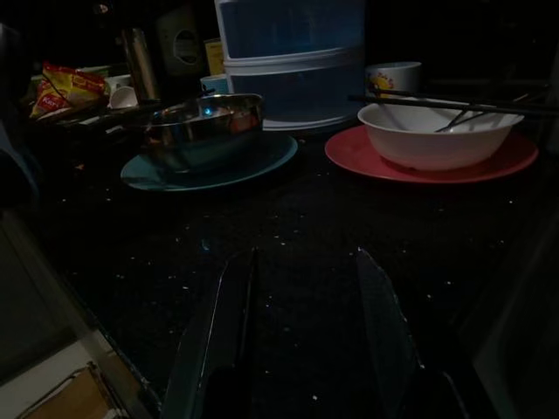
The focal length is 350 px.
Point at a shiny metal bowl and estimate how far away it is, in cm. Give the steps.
Position in the image: (198, 134)
Edges: (146, 152), (261, 115)
Apparent span = sqrt((261 - 146)^2 + (152 - 115)^2) = 121 px
True span: about 13.6 cm
Distance = focal length * true span / apparent span = 350 * 13.6 / 121 = 39.3 cm
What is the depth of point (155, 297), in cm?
24.1
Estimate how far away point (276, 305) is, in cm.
21.7
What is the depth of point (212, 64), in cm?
80.8
